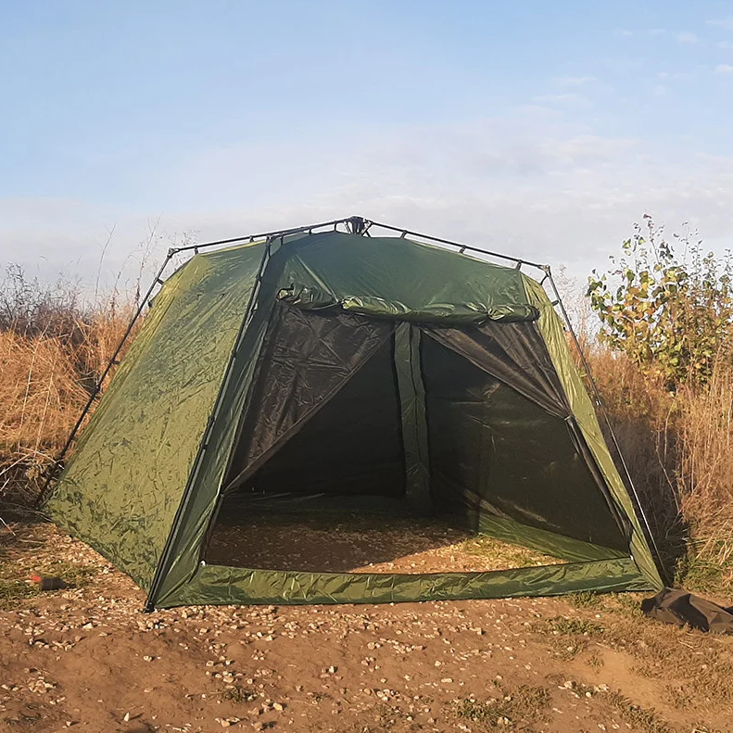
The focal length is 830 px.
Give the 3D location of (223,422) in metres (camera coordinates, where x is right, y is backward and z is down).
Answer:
(-0.69, -3.99, 0.27)

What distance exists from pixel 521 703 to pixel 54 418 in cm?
448

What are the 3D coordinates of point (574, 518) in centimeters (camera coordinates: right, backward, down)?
(122, -489, 89)

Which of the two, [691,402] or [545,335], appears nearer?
[545,335]

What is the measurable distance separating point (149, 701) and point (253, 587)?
104 centimetres

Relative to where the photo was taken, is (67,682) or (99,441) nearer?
(67,682)

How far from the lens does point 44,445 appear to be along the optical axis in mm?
5961

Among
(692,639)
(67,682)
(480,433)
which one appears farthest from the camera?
(480,433)

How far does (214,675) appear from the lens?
10.2 ft

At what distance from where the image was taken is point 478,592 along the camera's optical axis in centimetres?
417

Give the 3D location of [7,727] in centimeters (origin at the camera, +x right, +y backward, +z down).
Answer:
(-111, -256, 111)

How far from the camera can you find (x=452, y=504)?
19.4 ft

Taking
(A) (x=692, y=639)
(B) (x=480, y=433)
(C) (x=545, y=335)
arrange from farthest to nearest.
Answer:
(B) (x=480, y=433) → (C) (x=545, y=335) → (A) (x=692, y=639)

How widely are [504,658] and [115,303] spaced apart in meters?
6.34

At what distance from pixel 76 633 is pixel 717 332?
17.5ft

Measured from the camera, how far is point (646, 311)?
6902 mm

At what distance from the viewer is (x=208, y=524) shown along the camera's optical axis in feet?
12.7

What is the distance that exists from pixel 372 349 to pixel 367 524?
1.82 m

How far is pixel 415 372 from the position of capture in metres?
5.70

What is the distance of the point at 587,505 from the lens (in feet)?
15.6

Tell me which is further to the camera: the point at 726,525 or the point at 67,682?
the point at 726,525

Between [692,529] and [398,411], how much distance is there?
205 cm

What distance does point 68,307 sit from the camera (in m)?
8.80
